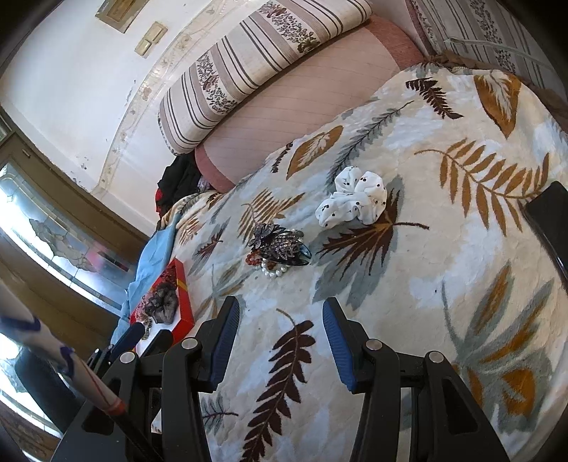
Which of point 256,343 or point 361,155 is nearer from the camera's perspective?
point 256,343

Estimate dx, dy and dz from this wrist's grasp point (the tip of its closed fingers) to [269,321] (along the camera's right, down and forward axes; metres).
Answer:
(-0.014, 0.057, 0.131)

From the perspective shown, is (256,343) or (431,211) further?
(256,343)

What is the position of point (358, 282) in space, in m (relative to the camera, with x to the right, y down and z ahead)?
(0.079, 0.038, 0.208)

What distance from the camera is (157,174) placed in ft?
3.369

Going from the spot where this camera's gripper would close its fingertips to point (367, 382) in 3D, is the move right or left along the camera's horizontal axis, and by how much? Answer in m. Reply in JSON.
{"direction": "right", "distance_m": 0.030}

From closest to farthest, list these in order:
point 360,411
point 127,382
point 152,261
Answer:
1. point 127,382
2. point 360,411
3. point 152,261

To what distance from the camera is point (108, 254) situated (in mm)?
1066

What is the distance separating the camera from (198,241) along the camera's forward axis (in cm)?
57.9

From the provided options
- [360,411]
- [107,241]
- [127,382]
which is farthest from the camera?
[107,241]

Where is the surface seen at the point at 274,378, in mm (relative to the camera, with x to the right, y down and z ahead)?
(-6, 141, 202)

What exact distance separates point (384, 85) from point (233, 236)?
52.0 centimetres

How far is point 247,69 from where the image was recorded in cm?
41.3

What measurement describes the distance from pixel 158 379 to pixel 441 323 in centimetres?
18.5

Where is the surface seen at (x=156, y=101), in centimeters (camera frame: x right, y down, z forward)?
(-55.8, -65.0, 70.9)

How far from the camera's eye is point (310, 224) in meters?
0.305

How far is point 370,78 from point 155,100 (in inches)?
34.73

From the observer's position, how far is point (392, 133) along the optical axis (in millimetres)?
278

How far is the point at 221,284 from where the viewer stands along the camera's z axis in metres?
0.374

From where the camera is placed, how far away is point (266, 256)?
11.93 inches

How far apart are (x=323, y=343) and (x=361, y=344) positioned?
12.6 centimetres

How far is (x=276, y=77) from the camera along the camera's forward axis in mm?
453

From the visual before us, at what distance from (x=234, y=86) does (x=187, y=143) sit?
0.245 metres

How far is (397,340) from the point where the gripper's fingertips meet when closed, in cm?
10.5

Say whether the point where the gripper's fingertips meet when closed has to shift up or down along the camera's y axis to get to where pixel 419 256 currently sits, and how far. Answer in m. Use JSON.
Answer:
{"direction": "up", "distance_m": 0.027}

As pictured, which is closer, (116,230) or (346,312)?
(346,312)

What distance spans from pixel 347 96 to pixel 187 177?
2.218 feet
